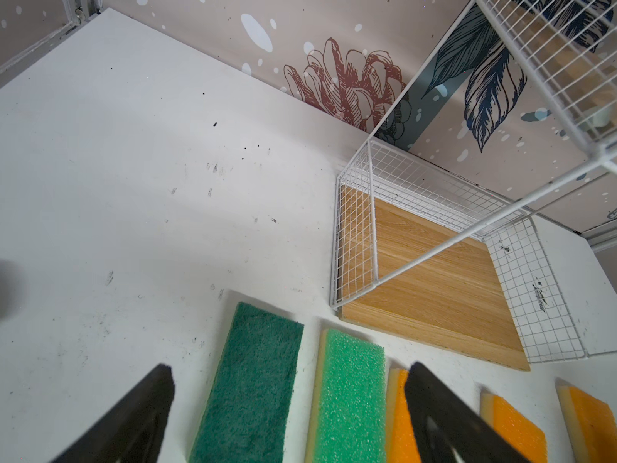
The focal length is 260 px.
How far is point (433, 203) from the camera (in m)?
0.480
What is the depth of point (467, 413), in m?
0.069
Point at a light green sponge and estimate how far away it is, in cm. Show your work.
Position in the image: (353, 400)
Endpoints: (312, 395), (385, 396)
Size in the image = √((385 - 312)² + (396 - 395)²) = 73 px
True size ≈ 7.3 cm
Distance = focal length × true size / size in the image = 260 × 7.3 / 73 = 26.0 cm
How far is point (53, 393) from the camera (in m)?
0.188
